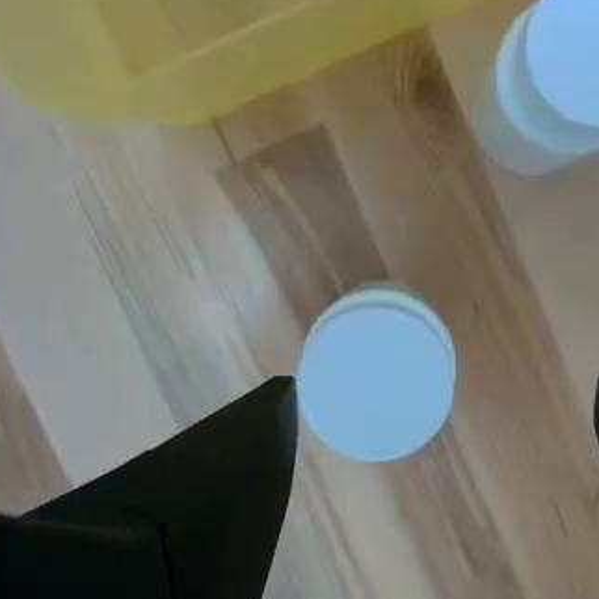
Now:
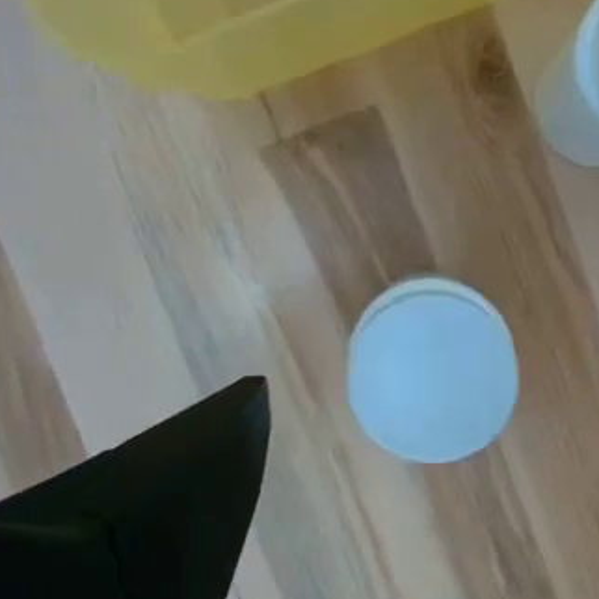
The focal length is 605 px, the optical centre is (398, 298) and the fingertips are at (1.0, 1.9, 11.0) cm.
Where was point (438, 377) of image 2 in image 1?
[380, 381]
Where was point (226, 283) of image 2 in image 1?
[189, 302]
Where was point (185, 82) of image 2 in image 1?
[140, 115]
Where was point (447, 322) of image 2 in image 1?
[385, 331]
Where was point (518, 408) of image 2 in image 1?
[459, 404]
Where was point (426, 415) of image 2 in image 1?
[371, 418]
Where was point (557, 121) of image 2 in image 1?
[490, 135]
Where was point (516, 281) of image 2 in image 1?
[464, 284]
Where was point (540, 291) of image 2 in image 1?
[488, 292]
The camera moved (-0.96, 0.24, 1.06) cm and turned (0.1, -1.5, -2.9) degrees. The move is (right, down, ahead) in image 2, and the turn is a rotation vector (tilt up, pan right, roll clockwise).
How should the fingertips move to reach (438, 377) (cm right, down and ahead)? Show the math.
In image 1: (380, 381)
Lens distortion: small
Without the rotation = (380, 381) rotated by (-0.1, 1.5, 2.9) degrees = (392, 381)
Shift in x = 392 - 438 = -46 px
Pixels from centre = 392 - 398 = -6 px
Depth = (focal length × move right - pixels from centre × move ahead) / shift = (605 × (-0.96) - (-6) × 1.06) / (-46) = (-580.8 - (-6.36)) / (-46) = -574.44 / (-46) = 12.5 cm
Right of the camera = (x - centre x) × depth / focal length = (438 - 398) × 12.5 / 605 = 0.8 cm
Down from the camera = (y - centre y) × depth / focal length = (377 - 298) × 12.5 / 605 = 1.6 cm
Offset = (right, down, depth) - fingertips = (0.8, 1.6, 12.5) - (1.0, 1.9, 11.0) = (-0.2, -0.3, 1.5) cm
Would closing now pinch that exact spot? no
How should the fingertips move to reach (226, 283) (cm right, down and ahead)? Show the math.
In image 1: (189, 302)
Lens distortion: small
Without the rotation = (189, 302) rotated by (-0.1, 1.5, 2.9) degrees = (207, 293)
Shift in x = 207 - 226 = -19 px
Pixels from centre = 207 - 398 = -191 px
Depth = (focal length × move right - pixels from centre × move ahead) / shift = (605 × (-0.96) - (-191) × 1.06) / (-19) = (-580.8 - (-202.46)) / (-19) = -378.34 / (-19) = 19.9 cm
Right of the camera = (x - centre x) × depth / focal length = (226 - 398) × 19.9 / 605 = -5.7 cm
Down from the camera = (y - centre y) × depth / focal length = (283 - 298) × 19.9 / 605 = -0.5 cm
Offset = (right, down, depth) - fingertips = (-5.7, -0.5, 19.9) - (1.0, 1.9, 11.0) = (-6.7, -2.4, 8.9) cm
Would closing now pinch that exact spot? no
